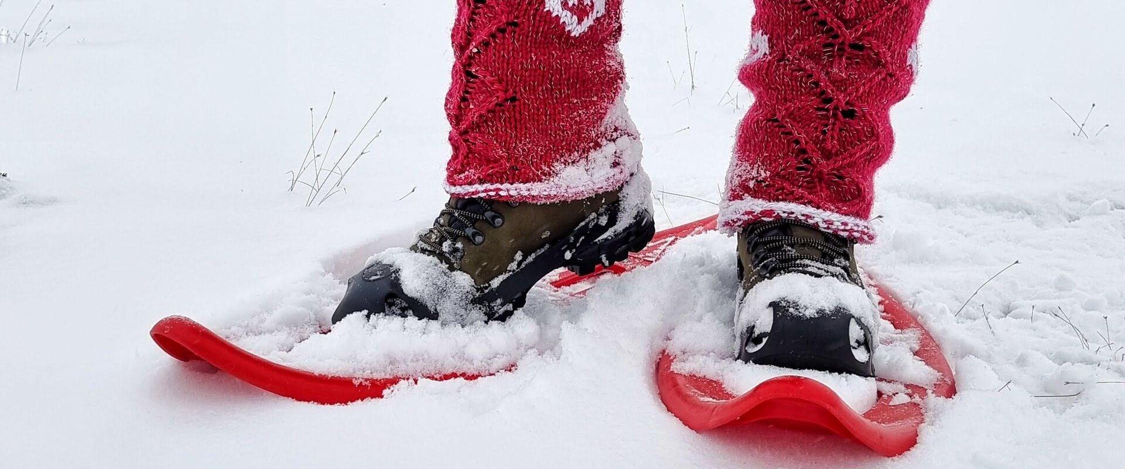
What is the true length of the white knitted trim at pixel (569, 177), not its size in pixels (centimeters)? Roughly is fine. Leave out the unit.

15

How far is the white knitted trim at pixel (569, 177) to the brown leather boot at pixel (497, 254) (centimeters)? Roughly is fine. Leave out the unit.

8

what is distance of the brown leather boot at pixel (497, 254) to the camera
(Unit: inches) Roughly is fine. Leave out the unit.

28

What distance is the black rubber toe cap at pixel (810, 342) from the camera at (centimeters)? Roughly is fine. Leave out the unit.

61

